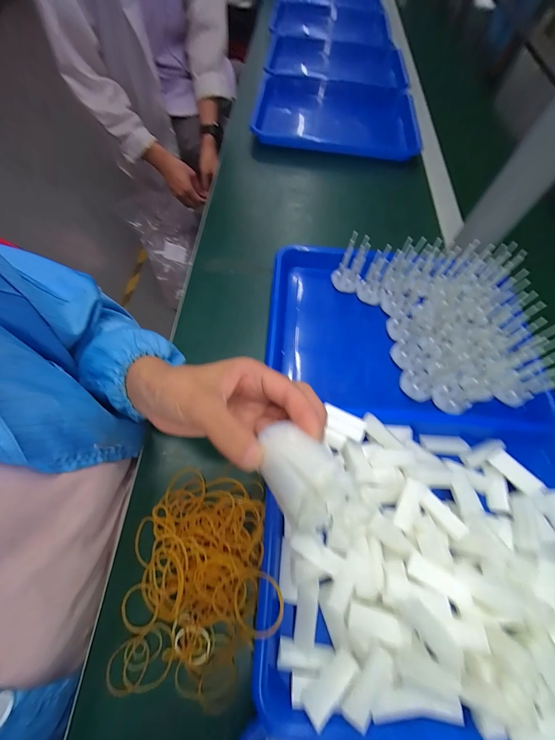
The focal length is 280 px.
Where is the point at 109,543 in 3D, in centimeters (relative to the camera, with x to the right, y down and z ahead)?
(-15.4, 15.9, 25.9)

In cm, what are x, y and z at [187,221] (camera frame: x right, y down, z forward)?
(-32.3, -53.1, 101.0)

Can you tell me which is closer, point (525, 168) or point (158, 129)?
point (525, 168)

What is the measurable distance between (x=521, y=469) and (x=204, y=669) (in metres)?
0.341

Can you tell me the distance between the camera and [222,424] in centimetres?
17.7

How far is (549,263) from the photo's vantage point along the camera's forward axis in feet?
4.956

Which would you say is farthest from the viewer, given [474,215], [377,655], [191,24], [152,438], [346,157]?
[191,24]

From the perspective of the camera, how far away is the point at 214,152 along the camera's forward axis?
82.6cm

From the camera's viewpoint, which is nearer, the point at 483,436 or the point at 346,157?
the point at 483,436

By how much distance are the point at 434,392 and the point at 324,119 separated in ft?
2.157

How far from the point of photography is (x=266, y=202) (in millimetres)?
475

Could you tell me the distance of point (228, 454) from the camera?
17.4 centimetres

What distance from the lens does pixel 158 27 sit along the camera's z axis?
0.726 metres

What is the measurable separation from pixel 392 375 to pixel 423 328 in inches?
2.87

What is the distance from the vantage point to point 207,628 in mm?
242

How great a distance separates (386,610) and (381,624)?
0.010 meters

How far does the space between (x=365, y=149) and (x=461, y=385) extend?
0.497 m

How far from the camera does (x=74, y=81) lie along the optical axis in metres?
0.638

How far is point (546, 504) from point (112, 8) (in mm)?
1197

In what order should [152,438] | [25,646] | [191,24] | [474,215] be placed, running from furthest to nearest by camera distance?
[191,24]
[474,215]
[152,438]
[25,646]

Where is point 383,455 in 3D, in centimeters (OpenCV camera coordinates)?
(10.5, 8.4, 28.0)

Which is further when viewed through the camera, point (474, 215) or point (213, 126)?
point (213, 126)

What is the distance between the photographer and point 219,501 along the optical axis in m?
0.281
